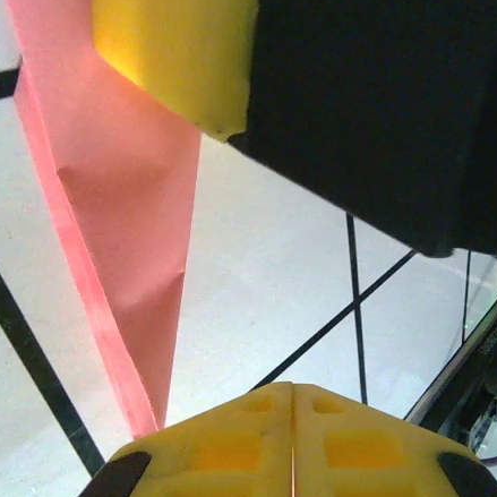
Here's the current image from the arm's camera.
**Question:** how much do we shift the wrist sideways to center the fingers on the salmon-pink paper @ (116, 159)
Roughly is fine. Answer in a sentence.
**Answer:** The left/right gap between the gripper fingers and the salmon-pink paper measures 3 cm left.

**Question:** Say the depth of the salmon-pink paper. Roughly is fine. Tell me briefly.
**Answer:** The salmon-pink paper is at a depth of 9 cm.

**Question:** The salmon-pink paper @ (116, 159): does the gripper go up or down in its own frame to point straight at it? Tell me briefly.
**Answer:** Go up.

